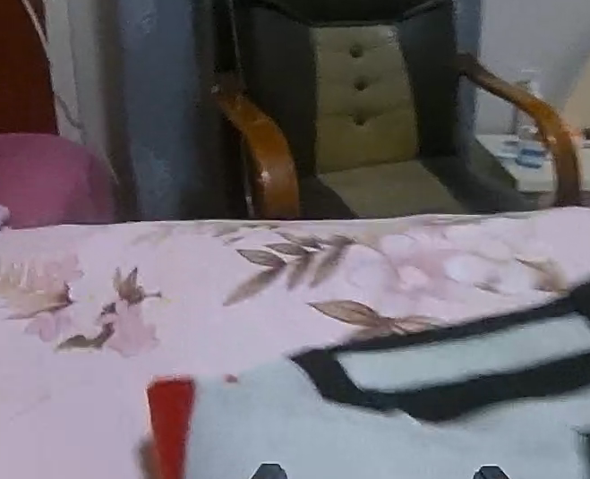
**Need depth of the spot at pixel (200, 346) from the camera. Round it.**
26 cm

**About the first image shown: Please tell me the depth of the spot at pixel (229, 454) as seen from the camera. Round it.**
19 cm

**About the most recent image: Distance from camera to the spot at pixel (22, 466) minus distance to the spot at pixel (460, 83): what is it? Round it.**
-116 cm

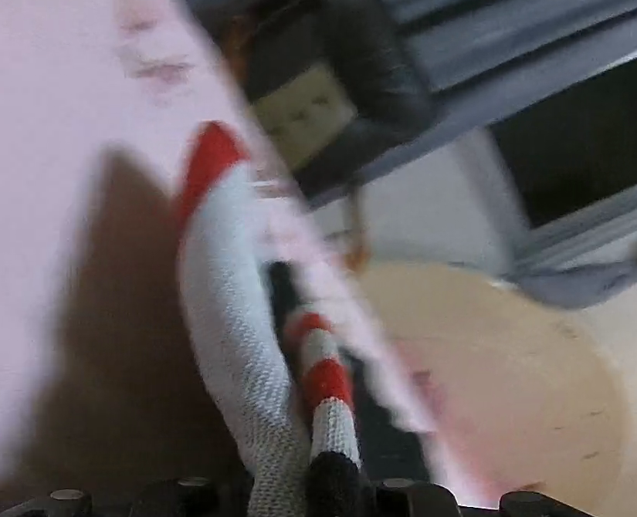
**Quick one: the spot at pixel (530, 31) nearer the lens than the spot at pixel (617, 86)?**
Yes

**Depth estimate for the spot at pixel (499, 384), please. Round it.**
206 cm

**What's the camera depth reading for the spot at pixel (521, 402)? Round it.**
210 cm

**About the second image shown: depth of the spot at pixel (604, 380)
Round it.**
204 cm

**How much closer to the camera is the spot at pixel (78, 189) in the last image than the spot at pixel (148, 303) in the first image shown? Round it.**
12 cm

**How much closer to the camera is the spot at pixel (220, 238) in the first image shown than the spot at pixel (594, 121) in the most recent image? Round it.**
135 cm

